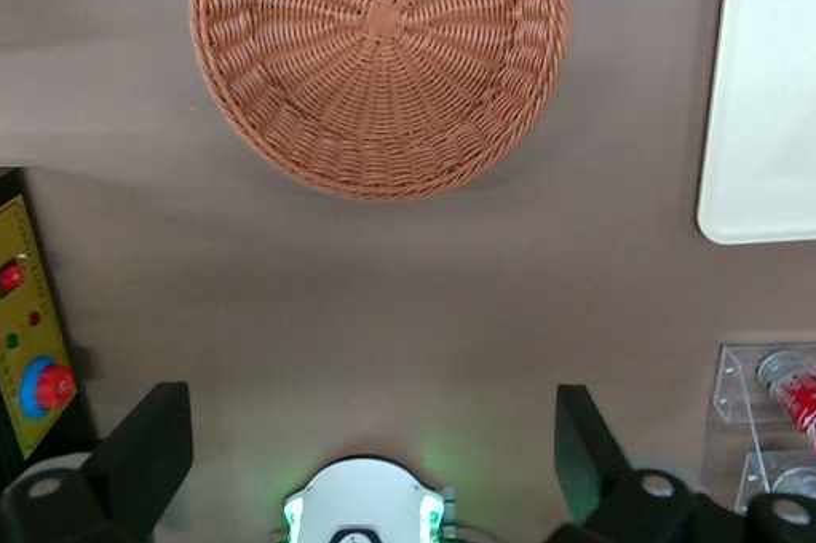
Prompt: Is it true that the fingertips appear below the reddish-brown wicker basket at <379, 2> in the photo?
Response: Yep.

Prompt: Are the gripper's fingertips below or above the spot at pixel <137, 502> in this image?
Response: Above.

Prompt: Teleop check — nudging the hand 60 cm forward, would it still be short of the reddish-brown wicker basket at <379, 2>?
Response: Nope.

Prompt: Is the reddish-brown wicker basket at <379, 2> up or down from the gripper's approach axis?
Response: Up.

